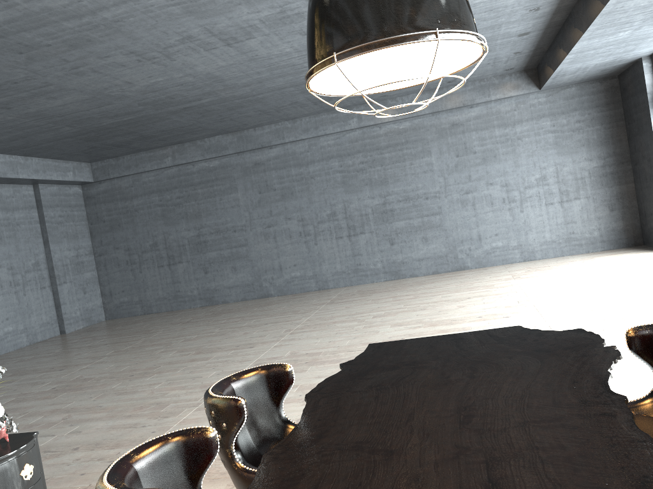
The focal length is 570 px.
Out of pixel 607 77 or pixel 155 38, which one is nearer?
pixel 155 38

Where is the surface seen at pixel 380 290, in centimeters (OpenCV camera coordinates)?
(119, 114, 1245)

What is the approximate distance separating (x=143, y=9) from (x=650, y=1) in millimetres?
6330

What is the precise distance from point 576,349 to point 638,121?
10.9 metres

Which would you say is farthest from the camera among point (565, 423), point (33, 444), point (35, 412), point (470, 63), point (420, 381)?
point (35, 412)

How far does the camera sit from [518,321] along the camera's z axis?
7348mm

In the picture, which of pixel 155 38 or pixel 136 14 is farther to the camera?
pixel 155 38

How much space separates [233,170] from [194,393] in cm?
894

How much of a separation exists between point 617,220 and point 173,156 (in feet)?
35.8

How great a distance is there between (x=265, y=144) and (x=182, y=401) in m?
8.99

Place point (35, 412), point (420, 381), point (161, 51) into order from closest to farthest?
point (420, 381) < point (35, 412) < point (161, 51)

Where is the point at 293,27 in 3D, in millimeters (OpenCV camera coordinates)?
(-439, -2827, 7563)

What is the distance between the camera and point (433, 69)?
7.03 feet

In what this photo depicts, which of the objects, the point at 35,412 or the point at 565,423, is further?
the point at 35,412

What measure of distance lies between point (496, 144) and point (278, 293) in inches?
255

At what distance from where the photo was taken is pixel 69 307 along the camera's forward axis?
14.5 m

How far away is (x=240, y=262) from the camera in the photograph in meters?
14.8

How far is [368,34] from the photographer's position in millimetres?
1661

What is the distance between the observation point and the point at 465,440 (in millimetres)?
1844

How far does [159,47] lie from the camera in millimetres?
7460

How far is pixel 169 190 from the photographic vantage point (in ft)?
49.5

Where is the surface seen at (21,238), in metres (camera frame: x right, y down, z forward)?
(-7.26, -0.01, 13.46)

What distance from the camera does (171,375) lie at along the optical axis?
7.63 meters
